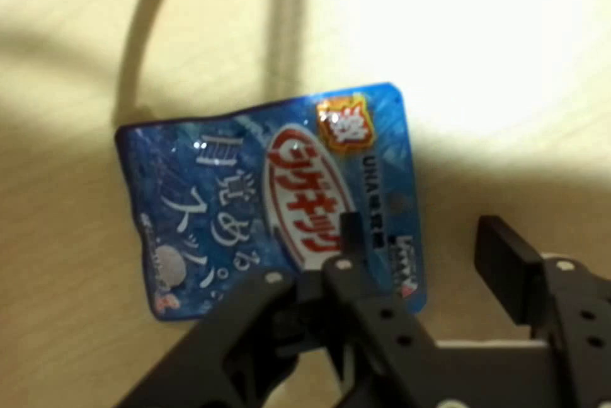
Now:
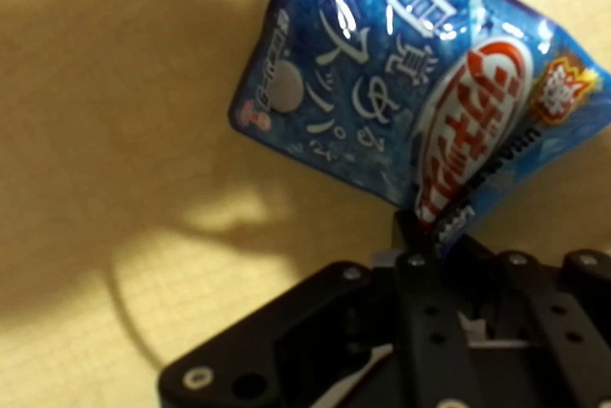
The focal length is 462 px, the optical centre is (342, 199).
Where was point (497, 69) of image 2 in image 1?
moved
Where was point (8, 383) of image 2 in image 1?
out of view
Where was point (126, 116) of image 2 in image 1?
hidden
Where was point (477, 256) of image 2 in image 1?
on the gripper
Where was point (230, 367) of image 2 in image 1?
on the gripper
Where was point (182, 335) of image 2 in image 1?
out of view
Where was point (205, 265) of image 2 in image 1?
out of view
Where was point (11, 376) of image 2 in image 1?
out of view
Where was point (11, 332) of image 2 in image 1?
out of view
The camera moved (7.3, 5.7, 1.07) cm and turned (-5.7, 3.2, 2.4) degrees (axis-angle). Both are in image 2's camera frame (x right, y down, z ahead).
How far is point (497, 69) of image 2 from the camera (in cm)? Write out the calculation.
Match in image 1: it moved, so can't triangulate
Estimated depth ≈ 11.2 cm
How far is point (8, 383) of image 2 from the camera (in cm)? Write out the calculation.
Match in image 1: out of view, so can't triangulate
Estimated depth ≈ 22.1 cm
